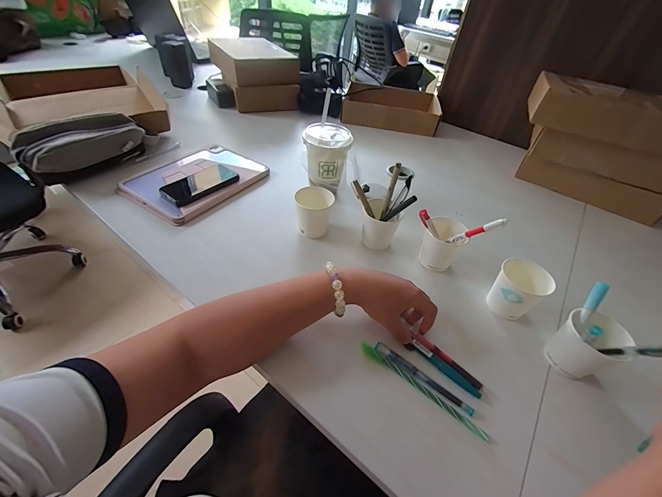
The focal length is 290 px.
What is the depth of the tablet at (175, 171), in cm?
62.4
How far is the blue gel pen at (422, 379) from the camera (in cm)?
36.2
